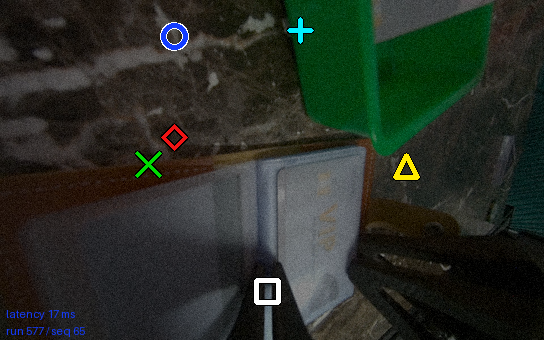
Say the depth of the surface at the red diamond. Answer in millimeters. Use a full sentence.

Along the camera's viewing axis, the surface at the red diamond is 69 mm out.

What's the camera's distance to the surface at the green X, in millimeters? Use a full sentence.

Looking through the camera, the surface at the green X is about 65 mm away.

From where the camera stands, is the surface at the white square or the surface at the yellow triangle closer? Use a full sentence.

Of the surface at the white square and the surface at the yellow triangle, the camera is closer to the surface at the white square.

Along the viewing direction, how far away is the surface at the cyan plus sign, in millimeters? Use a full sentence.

The distance between the lens and the surface at the cyan plus sign is 74 mm.

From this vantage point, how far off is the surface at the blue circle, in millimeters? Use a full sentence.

The range from the camera to the surface at the blue circle is 63 mm.

